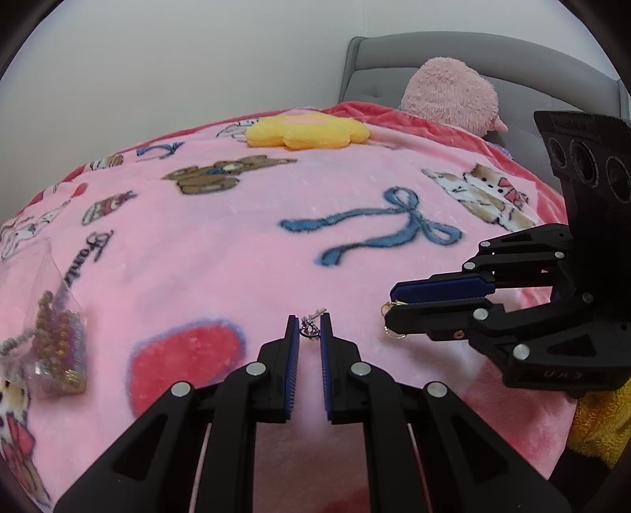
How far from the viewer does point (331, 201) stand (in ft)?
0.930

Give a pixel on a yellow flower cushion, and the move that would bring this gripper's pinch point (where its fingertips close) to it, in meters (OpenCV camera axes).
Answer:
(308, 132), offset (-0.009, -0.327, 0.349)

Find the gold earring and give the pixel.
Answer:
[394, 335]

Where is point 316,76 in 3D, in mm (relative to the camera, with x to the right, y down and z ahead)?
(21, -1107, 1112)

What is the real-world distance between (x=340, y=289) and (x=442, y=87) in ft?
2.946

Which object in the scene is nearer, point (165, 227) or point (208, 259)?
point (208, 259)

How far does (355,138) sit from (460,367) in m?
0.560

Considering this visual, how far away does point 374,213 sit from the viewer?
262 millimetres

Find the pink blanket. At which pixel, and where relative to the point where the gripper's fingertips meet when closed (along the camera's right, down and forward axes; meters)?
(237, 253), offset (-0.064, -0.045, 0.070)

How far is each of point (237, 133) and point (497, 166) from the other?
794 mm

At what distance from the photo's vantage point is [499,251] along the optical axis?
0.390 feet

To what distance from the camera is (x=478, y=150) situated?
530mm

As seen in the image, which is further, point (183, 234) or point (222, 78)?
point (222, 78)

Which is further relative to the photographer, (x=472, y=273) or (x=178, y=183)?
(x=178, y=183)

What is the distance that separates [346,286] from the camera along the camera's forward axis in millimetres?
176

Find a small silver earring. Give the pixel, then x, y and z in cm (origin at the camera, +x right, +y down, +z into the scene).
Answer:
[310, 326], at (-0.1, 3.6, 13.7)

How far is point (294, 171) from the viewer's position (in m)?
0.357

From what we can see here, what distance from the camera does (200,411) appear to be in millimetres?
61

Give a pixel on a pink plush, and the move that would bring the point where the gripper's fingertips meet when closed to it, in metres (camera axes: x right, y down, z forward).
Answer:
[450, 95], offset (0.480, -0.627, 0.457)

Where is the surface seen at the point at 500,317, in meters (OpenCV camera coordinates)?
(0.080, 0.022, 0.079)

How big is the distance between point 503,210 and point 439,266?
229mm

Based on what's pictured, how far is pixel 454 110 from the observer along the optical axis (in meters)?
0.597
